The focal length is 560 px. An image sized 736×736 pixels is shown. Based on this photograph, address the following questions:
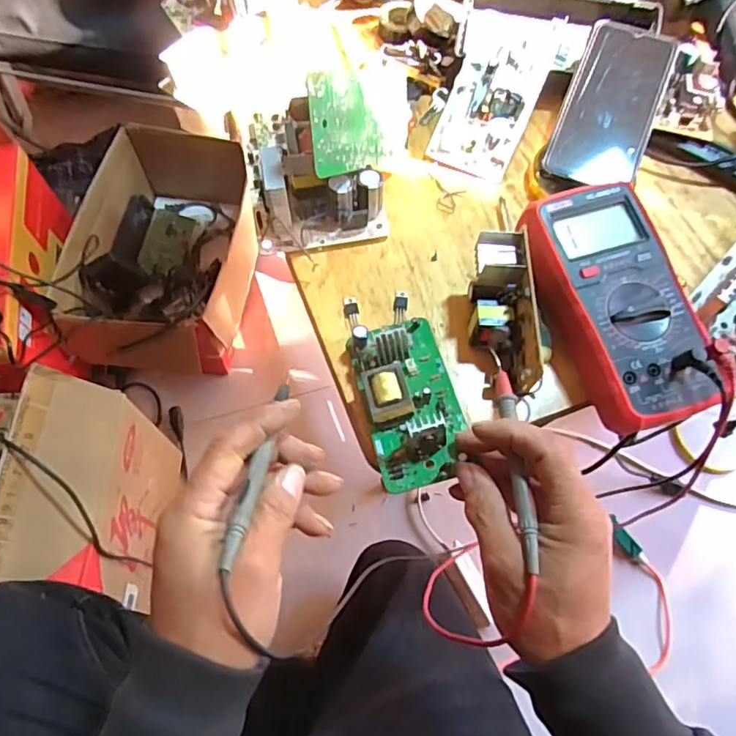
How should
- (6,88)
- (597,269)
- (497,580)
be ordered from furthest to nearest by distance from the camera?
(6,88) > (597,269) > (497,580)

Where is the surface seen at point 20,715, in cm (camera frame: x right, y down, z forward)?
(-25.8, 25.8, 41.0)

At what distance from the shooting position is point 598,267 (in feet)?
1.301

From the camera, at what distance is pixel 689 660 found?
821 mm

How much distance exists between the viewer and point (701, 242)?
468mm

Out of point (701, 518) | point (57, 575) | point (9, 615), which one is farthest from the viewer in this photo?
point (701, 518)

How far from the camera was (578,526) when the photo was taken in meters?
0.295

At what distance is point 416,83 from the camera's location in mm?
530

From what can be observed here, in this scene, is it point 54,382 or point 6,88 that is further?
point 6,88

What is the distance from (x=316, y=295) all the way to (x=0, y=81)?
3.431 feet

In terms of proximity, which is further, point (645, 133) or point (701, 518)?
point (701, 518)

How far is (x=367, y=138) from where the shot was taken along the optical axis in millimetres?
444

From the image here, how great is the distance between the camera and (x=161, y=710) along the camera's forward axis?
0.263m

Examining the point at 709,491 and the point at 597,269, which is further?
the point at 709,491

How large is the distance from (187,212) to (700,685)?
3.889 ft

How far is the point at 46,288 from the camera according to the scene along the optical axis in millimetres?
839

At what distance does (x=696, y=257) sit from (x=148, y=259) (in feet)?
2.979

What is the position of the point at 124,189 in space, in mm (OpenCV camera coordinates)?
(-441, -324, 1006)

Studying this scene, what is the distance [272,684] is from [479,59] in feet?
2.281

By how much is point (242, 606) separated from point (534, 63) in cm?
49.8

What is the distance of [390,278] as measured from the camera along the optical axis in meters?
0.452

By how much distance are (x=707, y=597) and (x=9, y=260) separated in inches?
44.81

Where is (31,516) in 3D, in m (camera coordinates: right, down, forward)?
(-0.351, 0.155, 0.577)
